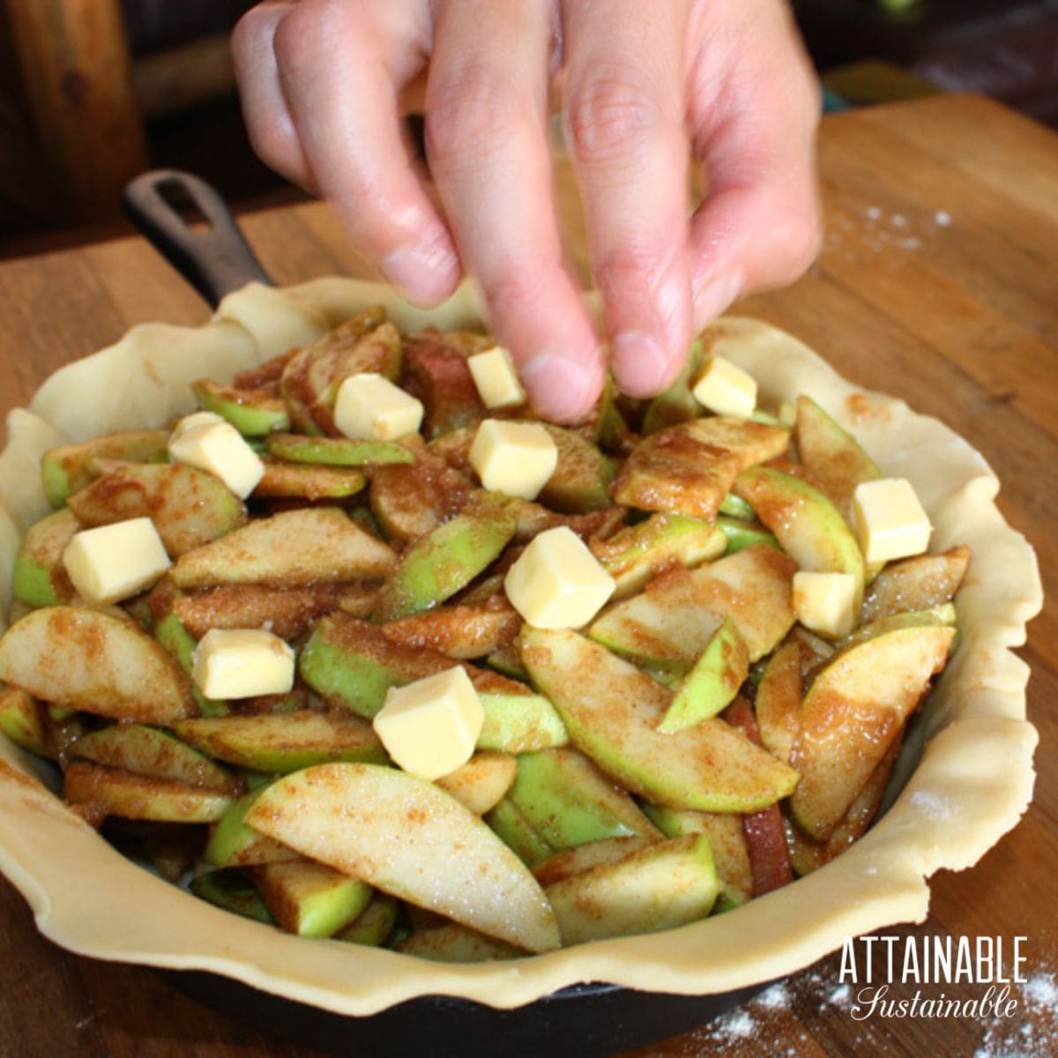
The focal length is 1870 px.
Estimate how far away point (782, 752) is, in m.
0.43
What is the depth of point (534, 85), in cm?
38.8
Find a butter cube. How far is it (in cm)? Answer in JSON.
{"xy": [430, 723], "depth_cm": 39.1}
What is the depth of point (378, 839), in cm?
39.2
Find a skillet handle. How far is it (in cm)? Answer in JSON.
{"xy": [187, 244], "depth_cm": 57.9}
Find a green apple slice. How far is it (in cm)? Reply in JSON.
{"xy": [409, 846], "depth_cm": 39.2}
